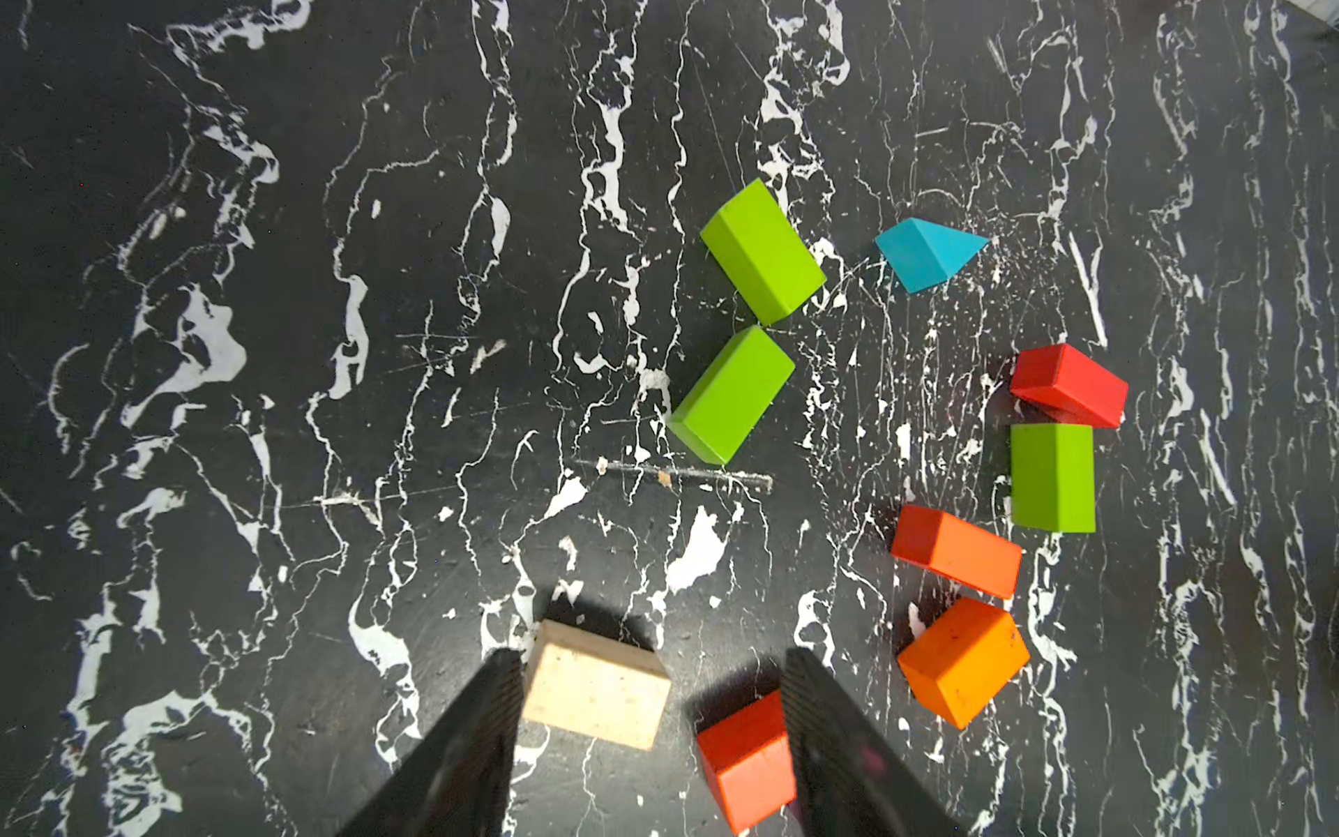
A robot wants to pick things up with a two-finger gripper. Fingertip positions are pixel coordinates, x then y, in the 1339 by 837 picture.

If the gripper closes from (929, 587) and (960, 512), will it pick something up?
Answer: Yes

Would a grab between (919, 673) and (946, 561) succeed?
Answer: No

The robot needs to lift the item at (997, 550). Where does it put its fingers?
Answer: [[931, 594], [953, 504]]

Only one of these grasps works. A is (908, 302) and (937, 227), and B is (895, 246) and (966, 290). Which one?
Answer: A

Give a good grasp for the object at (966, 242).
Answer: [[927, 326], [933, 214]]

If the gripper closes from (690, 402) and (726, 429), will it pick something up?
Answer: No

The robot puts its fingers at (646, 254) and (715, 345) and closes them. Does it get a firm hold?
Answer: No

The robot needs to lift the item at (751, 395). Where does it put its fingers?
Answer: [[684, 362], [758, 431]]

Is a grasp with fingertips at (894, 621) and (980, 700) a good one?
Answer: Yes

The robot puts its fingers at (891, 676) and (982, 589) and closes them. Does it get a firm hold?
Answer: No

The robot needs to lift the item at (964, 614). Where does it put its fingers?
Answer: [[900, 640], [933, 722]]

